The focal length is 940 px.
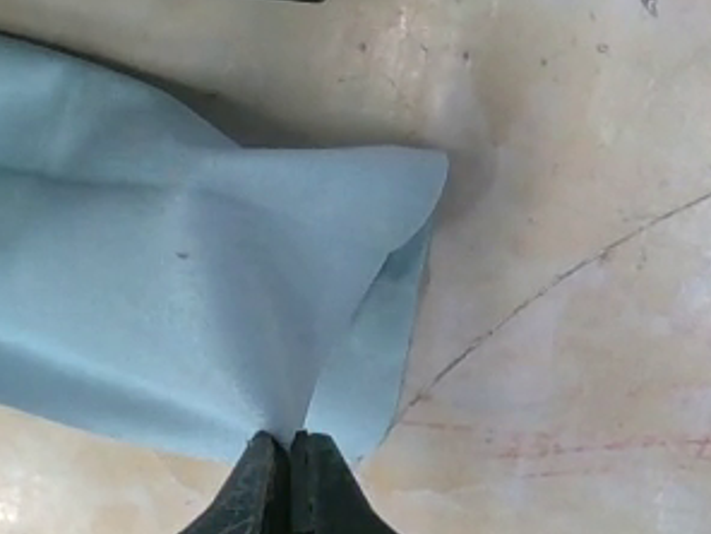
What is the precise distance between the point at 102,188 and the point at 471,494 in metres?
0.08

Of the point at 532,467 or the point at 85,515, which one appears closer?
the point at 532,467

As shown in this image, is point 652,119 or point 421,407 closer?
point 652,119

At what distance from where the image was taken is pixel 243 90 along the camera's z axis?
0.16m

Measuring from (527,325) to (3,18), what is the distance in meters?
0.10

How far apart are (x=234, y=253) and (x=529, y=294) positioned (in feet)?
0.16

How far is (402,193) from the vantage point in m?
0.15

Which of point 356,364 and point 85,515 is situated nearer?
point 356,364

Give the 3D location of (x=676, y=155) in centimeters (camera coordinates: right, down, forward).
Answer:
(4.9, -1.7, 14.6)

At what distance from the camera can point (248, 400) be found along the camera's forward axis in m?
0.14

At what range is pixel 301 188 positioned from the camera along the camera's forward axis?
0.15 meters

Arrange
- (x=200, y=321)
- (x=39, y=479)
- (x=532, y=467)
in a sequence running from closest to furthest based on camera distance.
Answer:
(x=200, y=321) < (x=532, y=467) < (x=39, y=479)

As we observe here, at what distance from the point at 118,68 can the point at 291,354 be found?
0.06 meters

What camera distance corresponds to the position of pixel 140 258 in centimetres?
14.7

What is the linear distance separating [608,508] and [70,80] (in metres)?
0.12

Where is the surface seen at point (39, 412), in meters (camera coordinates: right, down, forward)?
(-0.056, 0.026, 0.163)

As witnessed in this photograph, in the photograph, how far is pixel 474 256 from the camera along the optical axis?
15.7 centimetres

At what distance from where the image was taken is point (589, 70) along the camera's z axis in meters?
0.14

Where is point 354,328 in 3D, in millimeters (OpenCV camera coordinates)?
(0, 11, 161)

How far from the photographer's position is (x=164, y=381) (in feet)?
0.49

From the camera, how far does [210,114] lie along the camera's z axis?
159 mm

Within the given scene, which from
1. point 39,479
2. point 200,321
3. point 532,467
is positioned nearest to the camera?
point 200,321
